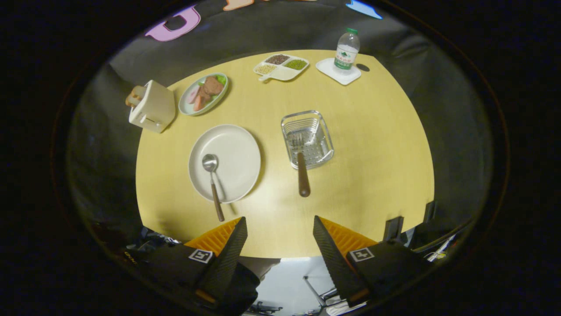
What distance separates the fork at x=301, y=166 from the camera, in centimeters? 20.4 centimeters
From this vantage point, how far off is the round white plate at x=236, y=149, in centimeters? 34.8 centimeters
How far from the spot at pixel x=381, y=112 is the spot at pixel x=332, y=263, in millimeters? 443 millimeters
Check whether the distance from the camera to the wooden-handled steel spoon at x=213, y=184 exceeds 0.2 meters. Yep
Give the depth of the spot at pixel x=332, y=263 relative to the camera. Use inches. 2.9 inches
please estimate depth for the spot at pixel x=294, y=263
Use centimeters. 31.9 centimeters
